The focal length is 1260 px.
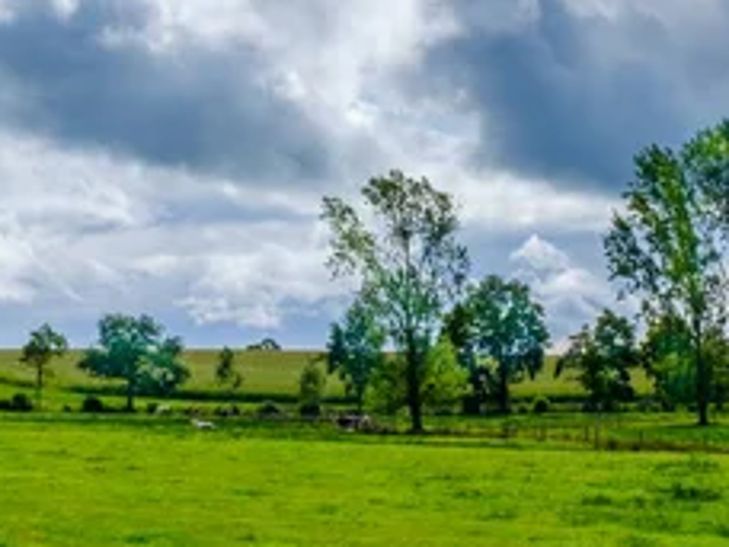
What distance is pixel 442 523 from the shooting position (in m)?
35.0

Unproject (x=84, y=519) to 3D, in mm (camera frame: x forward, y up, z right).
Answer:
(34755, -6548, -7391)

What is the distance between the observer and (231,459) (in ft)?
191

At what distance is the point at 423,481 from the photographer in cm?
4730

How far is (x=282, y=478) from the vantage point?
4823 centimetres

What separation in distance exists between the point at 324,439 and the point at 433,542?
165ft

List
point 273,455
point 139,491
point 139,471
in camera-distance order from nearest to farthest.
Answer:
point 139,491
point 139,471
point 273,455

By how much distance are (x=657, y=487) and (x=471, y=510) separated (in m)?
8.87

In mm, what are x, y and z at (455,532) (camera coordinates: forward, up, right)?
(33077, -6730, 2415)

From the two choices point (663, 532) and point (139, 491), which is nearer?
point (663, 532)

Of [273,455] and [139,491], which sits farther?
[273,455]

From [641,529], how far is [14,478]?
76.7ft

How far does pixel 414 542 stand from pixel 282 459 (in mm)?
27898

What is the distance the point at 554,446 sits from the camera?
7212cm

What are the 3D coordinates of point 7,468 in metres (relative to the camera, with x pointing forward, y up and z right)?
(51.07, -7.59, -13.83)

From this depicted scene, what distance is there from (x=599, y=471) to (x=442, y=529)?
1890cm

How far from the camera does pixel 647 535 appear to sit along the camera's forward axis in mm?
32205

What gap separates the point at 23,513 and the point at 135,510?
3071 mm

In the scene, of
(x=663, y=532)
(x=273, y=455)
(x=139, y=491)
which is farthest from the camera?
(x=273, y=455)

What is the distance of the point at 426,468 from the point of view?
53.2 metres

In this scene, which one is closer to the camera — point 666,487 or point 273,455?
point 666,487

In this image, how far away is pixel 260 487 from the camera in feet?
144

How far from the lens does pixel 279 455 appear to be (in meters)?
60.5
